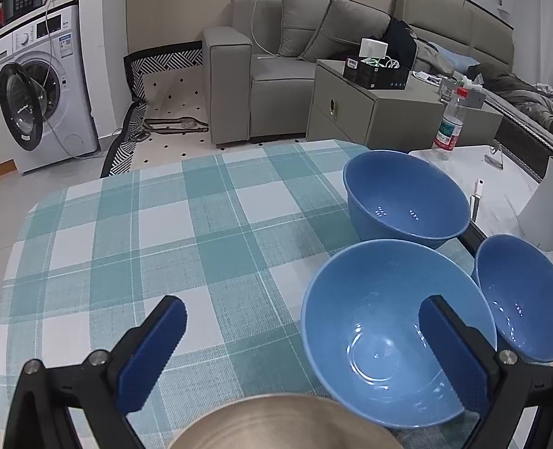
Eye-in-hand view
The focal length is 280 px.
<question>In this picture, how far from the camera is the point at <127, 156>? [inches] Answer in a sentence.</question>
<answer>From the viewpoint of this photo, the point at <127, 156> is 50.1 in away.</answer>
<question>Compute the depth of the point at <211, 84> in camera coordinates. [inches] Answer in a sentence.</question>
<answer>From where the picture was taken, the point at <211, 84> is about 42.2 in away.</answer>
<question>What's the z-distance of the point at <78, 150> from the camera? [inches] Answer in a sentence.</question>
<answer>Judging by eye, the point at <78, 150> is 48.3 in from the camera.</answer>
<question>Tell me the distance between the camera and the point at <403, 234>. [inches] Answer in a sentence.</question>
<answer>The point at <403, 234> has a depth from the camera of 9.8 in.</answer>
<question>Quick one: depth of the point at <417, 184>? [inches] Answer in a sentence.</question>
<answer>The point at <417, 184> sits 14.2 in from the camera.</answer>
